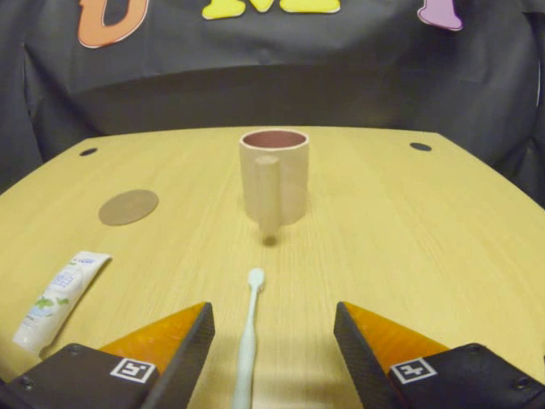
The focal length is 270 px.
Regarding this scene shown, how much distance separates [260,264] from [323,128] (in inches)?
20.41

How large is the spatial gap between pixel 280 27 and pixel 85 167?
61.1cm

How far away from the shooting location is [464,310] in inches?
6.71

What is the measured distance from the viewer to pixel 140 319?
0.180 metres

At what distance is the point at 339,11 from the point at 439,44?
29.3cm

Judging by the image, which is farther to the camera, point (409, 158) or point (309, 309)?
point (409, 158)

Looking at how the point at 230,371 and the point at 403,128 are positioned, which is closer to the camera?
the point at 230,371

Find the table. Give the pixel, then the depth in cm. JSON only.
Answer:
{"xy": [442, 220], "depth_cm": 28.9}

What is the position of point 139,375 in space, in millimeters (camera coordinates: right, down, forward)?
(-47, 69, 63)

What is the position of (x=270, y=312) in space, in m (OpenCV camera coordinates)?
(-0.001, 0.100, 0.195)

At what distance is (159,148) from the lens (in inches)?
21.67

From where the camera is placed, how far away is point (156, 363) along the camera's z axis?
0.078 meters

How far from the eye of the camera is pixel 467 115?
57.7 centimetres

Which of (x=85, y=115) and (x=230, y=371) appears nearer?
(x=230, y=371)

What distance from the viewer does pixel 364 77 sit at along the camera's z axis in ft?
1.861

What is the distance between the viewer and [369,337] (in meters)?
0.100

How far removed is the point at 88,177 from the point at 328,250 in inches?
18.98

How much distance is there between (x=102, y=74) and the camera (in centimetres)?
55.3
